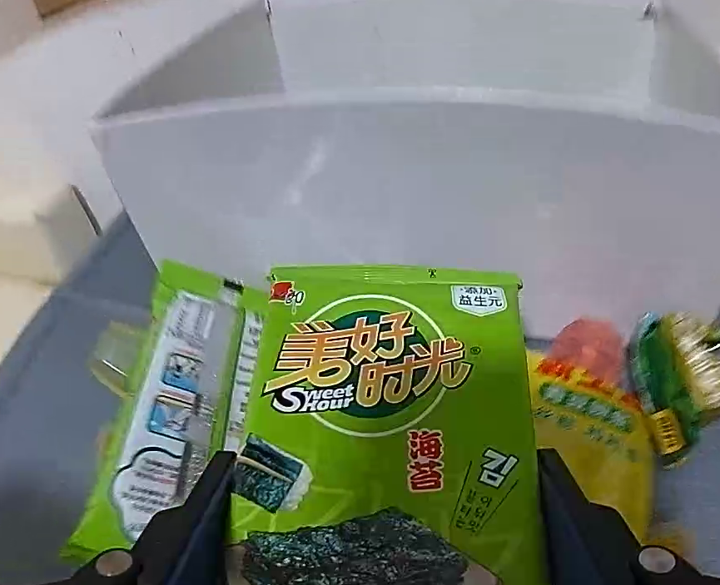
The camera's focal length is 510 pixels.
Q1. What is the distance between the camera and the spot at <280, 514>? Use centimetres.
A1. 9.9cm from the camera.

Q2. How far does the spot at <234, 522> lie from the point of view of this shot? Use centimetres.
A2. It's about 9.8cm away.

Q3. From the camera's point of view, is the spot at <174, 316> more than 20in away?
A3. no

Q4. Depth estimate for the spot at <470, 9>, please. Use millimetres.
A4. 305mm.

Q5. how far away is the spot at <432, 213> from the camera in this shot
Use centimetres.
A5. 19.1cm.

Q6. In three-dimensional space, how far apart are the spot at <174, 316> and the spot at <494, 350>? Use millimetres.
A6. 136mm or so.

